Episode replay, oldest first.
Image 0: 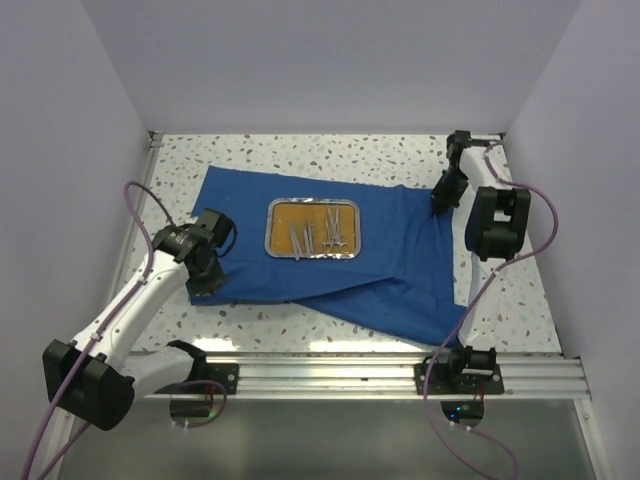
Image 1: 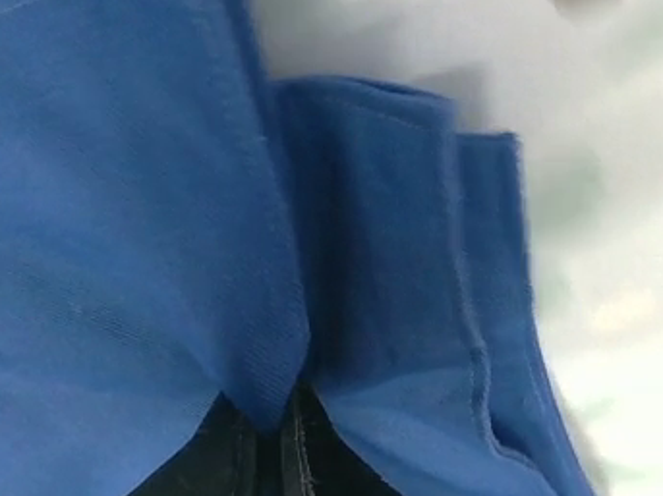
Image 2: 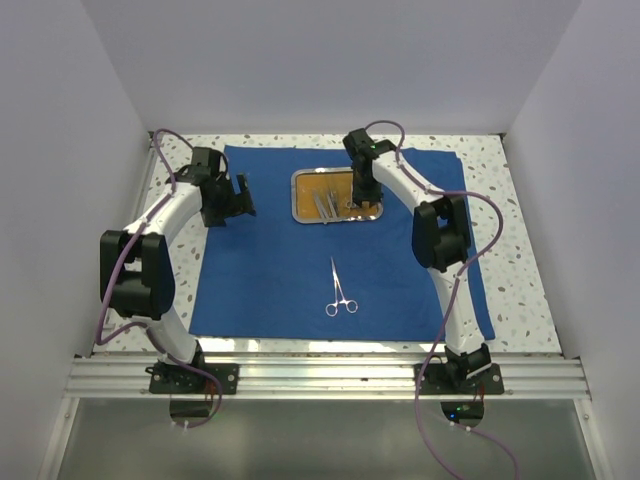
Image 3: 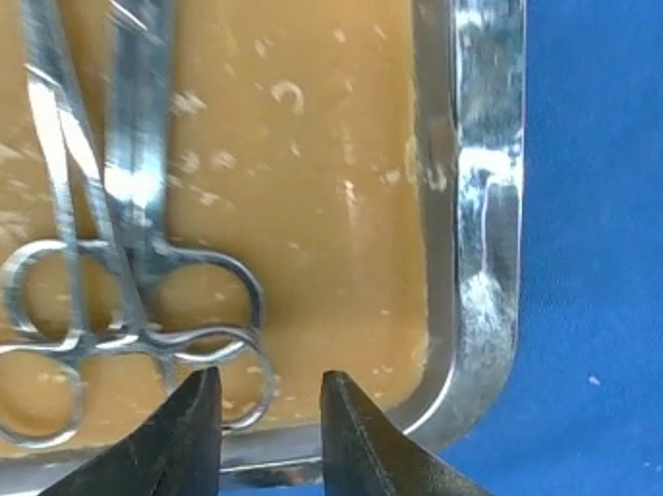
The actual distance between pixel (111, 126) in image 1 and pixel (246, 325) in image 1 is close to 3.8 cm.
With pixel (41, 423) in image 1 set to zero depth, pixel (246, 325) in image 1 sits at -2.2 cm.
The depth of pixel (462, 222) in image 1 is 11.8 cm.
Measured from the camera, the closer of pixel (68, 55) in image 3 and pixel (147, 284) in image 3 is pixel (68, 55) in image 3.
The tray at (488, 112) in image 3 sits 14.1 cm from the camera.
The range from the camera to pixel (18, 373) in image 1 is 13.4 cm.
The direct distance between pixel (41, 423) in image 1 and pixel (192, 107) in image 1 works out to 7.7 cm.
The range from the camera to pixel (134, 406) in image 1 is 13.7 cm.
